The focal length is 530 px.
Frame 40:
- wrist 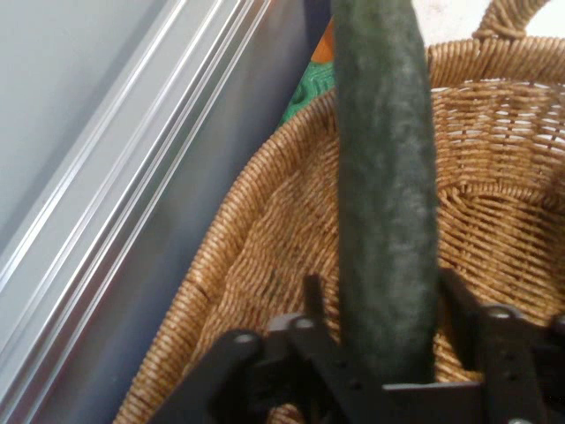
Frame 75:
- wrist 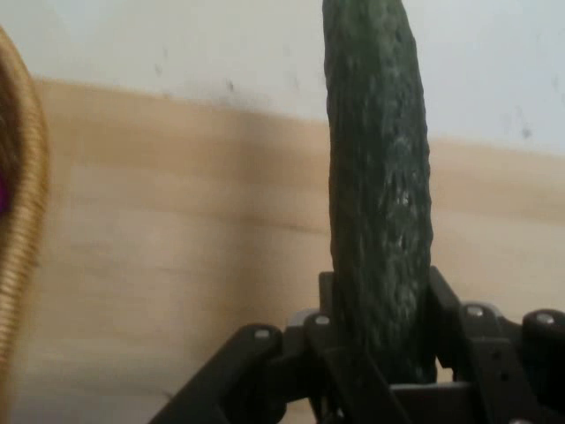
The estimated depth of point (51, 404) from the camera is 9.7 in.
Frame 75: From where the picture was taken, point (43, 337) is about 10.0 in away.
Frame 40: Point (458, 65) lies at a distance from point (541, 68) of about 1.4 in.
